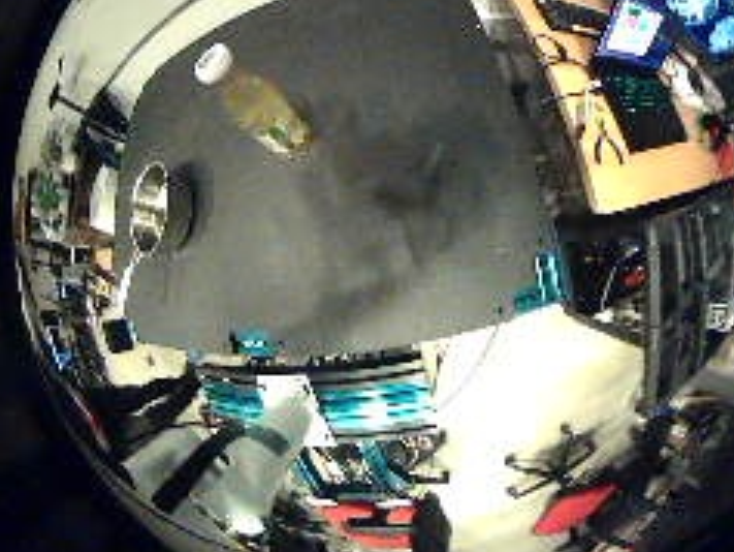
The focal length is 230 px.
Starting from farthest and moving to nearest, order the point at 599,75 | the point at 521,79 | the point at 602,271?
1. the point at 602,271
2. the point at 521,79
3. the point at 599,75

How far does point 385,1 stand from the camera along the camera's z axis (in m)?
0.300

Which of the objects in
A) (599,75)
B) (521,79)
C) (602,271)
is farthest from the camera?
(602,271)

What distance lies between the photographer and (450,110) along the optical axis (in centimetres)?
31.0

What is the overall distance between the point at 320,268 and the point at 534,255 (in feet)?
1.121

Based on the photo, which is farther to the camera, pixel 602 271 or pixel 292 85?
pixel 602 271

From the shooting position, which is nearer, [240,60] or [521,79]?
[240,60]

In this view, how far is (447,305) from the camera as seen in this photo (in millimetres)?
347

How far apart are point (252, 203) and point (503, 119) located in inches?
18.68

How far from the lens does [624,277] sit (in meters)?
0.763

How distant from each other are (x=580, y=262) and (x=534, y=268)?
3.033 ft

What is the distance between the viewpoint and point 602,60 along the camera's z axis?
0.671 ft

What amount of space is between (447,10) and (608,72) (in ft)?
1.509

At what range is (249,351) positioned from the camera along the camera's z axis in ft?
1.497

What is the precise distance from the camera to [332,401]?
0.513 meters

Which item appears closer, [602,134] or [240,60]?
[602,134]

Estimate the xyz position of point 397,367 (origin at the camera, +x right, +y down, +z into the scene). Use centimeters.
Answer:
(5.5, 18.6, 47.5)

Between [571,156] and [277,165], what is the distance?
116.8 cm

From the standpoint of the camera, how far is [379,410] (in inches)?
19.40

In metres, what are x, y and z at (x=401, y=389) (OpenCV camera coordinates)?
(0.059, 0.238, 0.483)

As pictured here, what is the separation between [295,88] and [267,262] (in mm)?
329

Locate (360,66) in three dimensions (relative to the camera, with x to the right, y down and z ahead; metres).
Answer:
(-0.037, -0.382, 0.333)

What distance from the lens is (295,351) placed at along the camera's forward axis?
40.5 centimetres
